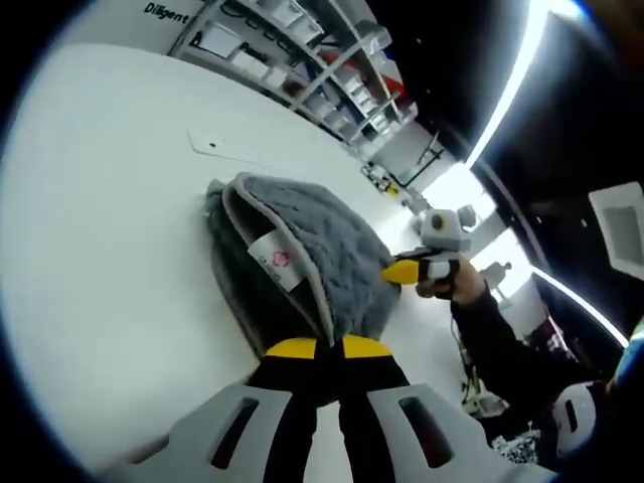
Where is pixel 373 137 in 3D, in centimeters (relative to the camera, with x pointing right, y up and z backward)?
(106.7, 229.6, -428.3)

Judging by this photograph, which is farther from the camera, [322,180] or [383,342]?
[322,180]

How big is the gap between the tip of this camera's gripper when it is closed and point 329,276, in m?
0.03

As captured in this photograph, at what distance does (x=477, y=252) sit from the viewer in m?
4.84

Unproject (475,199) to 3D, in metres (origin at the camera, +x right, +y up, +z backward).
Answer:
(4.122, 1.123, -4.758)

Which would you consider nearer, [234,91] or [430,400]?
[430,400]

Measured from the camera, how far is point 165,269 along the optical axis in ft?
0.36

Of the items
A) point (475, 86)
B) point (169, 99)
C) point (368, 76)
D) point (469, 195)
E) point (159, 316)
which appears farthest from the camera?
point (469, 195)

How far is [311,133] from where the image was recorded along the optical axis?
0.85 metres

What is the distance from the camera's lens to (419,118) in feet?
16.27

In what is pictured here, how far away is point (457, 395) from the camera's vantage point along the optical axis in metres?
0.28

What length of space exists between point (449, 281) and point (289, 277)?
312 mm

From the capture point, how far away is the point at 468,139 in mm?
3723

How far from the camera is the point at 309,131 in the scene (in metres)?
0.86

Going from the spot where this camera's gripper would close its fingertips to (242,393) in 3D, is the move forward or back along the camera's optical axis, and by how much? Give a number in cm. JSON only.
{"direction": "back", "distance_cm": 6.6}

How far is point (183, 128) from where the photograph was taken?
0.21 m

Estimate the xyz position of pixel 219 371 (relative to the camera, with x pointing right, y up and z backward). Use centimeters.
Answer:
(-6.2, -7.7, -9.7)

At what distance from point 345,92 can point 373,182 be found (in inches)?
78.89

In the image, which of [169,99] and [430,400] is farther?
[169,99]

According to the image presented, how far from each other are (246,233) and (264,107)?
2.234ft

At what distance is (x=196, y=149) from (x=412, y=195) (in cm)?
306.2

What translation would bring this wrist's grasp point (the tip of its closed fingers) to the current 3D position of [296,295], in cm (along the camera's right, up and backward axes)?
(-1.4, 1.9, 0.6)

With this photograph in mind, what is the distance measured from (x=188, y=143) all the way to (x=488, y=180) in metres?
6.49

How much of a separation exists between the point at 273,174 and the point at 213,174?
118 mm

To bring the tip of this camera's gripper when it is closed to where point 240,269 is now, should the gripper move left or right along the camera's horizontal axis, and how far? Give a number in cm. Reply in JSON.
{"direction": "left", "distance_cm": 5.9}

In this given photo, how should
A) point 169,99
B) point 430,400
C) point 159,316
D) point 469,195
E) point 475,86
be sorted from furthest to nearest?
point 469,195 → point 475,86 → point 169,99 → point 159,316 → point 430,400

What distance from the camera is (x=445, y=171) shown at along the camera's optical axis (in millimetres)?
5049
